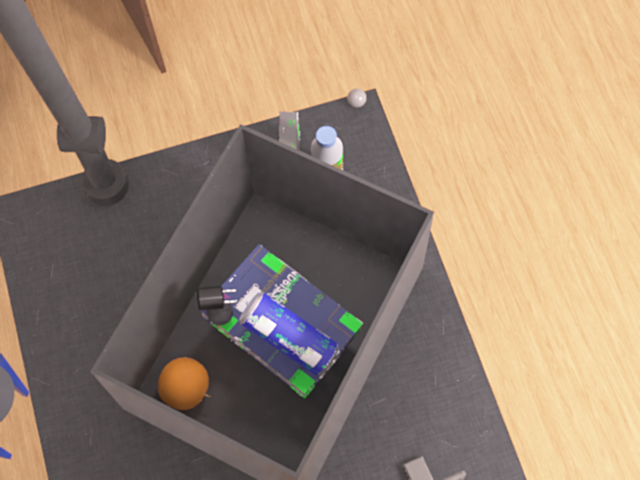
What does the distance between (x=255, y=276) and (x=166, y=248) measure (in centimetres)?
16.0

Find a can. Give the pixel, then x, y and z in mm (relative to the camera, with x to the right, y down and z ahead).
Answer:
(289,333), at (-41, 125, 1389)

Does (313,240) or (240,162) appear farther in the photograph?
(313,240)

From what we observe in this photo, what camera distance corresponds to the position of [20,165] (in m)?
2.586

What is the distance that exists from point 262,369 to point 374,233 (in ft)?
0.866

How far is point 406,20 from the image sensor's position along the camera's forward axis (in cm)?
272.5

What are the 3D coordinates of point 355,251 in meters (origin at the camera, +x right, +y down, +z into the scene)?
(0.055, 0.018, 1.616)

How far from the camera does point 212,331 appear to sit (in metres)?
1.572

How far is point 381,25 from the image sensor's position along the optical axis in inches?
107.09

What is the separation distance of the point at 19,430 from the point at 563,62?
5.287 feet

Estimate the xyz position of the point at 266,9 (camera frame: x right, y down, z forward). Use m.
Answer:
(-0.142, -0.610, 2.745)

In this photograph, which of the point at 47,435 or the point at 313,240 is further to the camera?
the point at 313,240

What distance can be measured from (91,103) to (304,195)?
4.115ft

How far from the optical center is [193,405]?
149.0 centimetres

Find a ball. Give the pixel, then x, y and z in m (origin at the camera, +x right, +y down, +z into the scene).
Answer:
(356, 97), at (0.059, -0.232, 1.688)

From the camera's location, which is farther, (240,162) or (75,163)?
(75,163)

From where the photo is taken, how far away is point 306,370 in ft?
4.739

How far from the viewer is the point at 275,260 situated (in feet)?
4.943

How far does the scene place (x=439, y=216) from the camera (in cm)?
251.4
